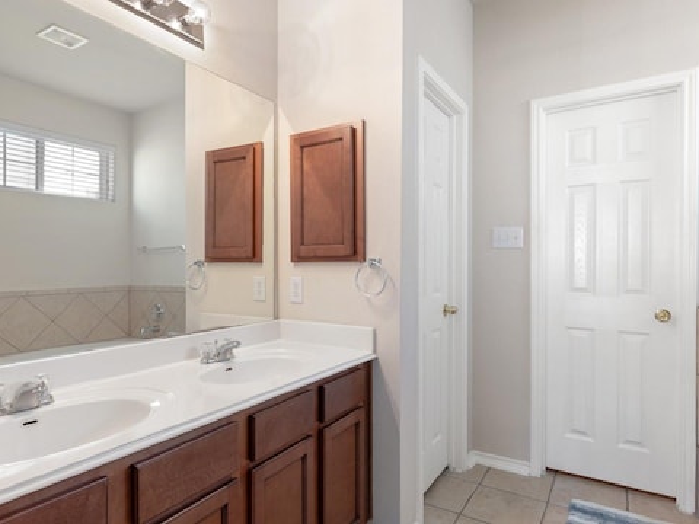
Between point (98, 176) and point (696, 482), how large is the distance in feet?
9.40

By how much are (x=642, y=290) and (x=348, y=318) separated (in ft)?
5.04

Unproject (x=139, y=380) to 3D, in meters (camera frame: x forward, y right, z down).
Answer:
(1.38, -0.66, 0.37)

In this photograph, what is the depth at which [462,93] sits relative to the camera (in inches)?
97.1

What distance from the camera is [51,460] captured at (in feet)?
2.67

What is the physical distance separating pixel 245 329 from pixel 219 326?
117 mm

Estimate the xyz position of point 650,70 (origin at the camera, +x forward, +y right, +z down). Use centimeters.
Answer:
(218, 149, -95)

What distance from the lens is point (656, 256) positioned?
2.21 meters

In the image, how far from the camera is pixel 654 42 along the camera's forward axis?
7.14 ft

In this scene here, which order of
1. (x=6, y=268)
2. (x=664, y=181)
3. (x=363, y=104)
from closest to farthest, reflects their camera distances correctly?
(x=6, y=268)
(x=363, y=104)
(x=664, y=181)

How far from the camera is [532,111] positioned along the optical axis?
245 centimetres

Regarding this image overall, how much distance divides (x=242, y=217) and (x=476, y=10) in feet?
6.25

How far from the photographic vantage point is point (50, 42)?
1305mm

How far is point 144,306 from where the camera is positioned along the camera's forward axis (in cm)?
157

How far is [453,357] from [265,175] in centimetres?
144

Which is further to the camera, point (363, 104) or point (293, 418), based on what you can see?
point (363, 104)

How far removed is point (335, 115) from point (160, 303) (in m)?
1.06

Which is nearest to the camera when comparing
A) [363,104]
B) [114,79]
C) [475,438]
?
[114,79]

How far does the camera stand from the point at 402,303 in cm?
177

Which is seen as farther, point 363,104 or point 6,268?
point 363,104

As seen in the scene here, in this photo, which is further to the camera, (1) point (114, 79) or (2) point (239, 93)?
(2) point (239, 93)

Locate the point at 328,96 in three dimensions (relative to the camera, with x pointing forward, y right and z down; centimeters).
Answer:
(195, -9, -73)

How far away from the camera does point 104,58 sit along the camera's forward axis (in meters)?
1.44
